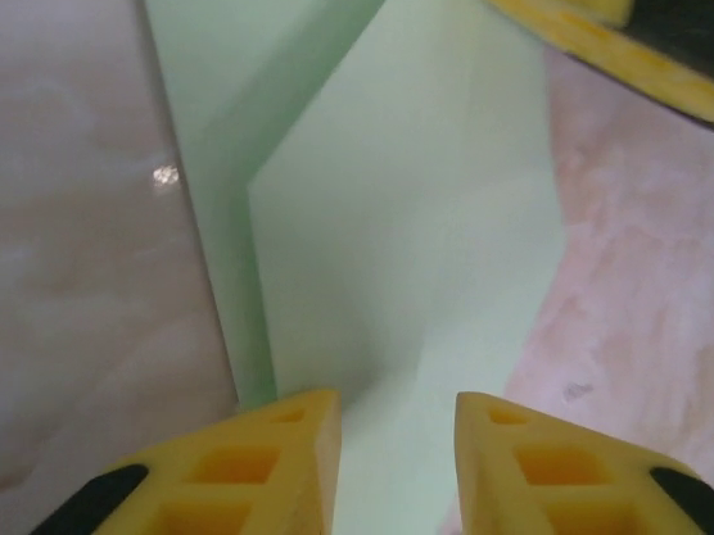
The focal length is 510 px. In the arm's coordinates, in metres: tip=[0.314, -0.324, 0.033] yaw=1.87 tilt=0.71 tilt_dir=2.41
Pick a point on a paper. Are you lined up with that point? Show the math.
Paper: pixel (403, 214)
Spot straight below the gripper: (347, 381)
Offset right in the image ≈ 0.014 m
Offset up in the image ≈ 0.035 m
Image right, in the arm's axes = (cos(yaw), sin(yaw)) = (cos(1.87), sin(1.87)) = (-0.295, 0.956)
Image up, in the arm's axes = (-sin(yaw), cos(yaw)) = (-0.956, -0.295)
Move = offset right * image right + offset up * image up = 0.014 * (-0.295, 0.956) + 0.035 * (-0.956, -0.295) = (-0.038, 0.003) m
Target = tip + move = (0.314, -0.324) + (-0.038, 0.003) = (0.276, -0.321) m
Distance to move = sqrt((-0.038)^2 + 0.003^2) = 0.038 m
Lined up (within 0.02 m)? 0.038 >= 0.02, so no
